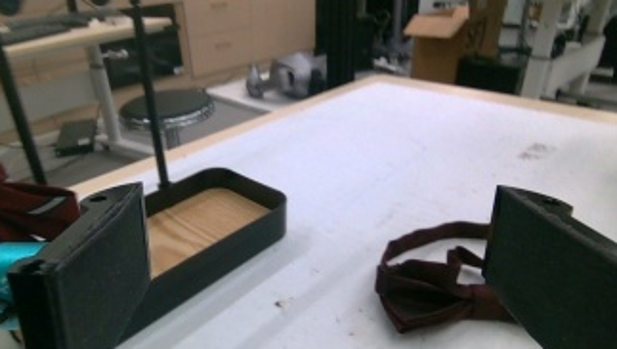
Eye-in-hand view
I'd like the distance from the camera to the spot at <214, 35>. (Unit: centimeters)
Approx. 287.5 centimeters.
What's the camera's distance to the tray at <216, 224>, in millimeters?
Approx. 330 millimeters.
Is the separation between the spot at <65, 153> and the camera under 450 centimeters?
Yes.
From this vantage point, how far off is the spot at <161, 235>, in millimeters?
Approx. 316 millimeters.
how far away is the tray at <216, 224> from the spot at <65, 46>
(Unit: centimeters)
Approx. 121.4 centimeters.
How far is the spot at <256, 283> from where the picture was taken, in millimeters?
Approx. 282 millimeters.
